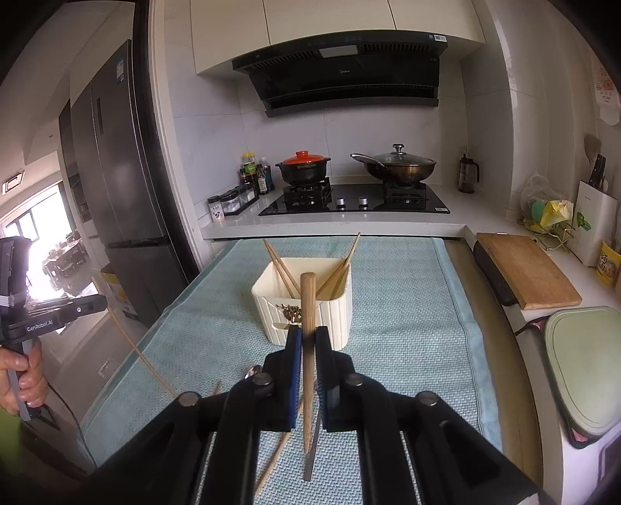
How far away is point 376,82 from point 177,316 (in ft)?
3.990

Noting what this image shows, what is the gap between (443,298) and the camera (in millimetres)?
491

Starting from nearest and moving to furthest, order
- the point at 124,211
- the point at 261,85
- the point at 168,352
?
the point at 168,352, the point at 261,85, the point at 124,211

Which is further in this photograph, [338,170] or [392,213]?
[338,170]

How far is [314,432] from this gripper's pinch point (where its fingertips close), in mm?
262

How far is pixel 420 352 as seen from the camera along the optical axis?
1.264ft

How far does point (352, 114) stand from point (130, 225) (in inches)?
52.44

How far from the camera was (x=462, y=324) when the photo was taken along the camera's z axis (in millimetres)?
407

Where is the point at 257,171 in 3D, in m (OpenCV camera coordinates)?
(-0.277, -0.546, 1.235)

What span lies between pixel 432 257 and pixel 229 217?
847 mm

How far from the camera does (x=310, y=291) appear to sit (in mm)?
129

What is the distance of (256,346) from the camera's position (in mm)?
462

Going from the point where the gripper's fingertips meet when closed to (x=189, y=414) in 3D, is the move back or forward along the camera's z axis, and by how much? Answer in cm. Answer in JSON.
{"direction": "back", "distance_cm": 7.7}

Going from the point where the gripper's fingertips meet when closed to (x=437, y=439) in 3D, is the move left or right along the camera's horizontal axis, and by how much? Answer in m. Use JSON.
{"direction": "right", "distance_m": 0.033}

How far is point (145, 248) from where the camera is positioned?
1062mm

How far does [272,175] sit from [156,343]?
1.147 meters

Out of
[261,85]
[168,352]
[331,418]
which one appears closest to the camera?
[331,418]

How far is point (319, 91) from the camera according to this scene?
92.1 centimetres

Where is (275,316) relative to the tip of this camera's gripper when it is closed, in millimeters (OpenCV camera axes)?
(-56, 46, 277)

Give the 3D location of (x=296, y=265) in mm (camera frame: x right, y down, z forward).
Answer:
(-20, -6, 486)

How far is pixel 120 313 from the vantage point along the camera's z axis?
1.825 meters

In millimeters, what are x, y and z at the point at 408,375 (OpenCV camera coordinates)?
(175, 181, 353)

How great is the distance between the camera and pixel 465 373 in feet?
1.053

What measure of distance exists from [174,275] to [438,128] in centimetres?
158.6

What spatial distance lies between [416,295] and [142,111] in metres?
1.165

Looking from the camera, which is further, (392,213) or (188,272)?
(188,272)

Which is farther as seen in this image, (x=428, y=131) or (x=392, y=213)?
(x=428, y=131)
